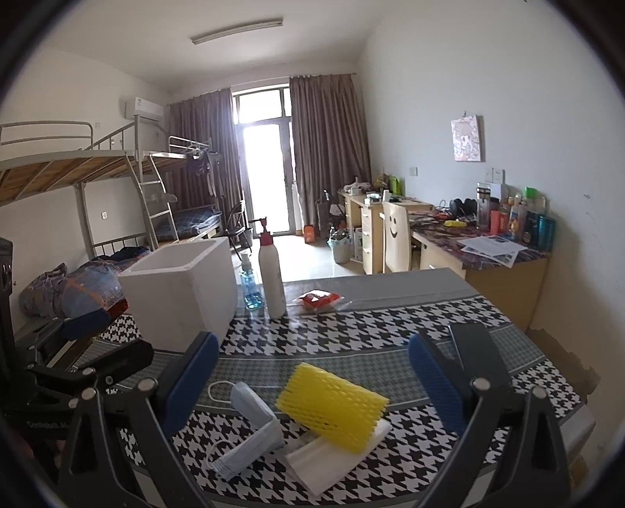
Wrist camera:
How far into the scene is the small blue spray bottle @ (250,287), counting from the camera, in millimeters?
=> 492 mm
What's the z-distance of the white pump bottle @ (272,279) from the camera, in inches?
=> 17.4 in
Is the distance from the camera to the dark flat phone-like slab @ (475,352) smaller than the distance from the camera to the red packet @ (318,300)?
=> yes
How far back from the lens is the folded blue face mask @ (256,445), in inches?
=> 7.1 in
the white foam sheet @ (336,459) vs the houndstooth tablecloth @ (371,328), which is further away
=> the houndstooth tablecloth
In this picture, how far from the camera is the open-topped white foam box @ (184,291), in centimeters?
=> 32.0 cm
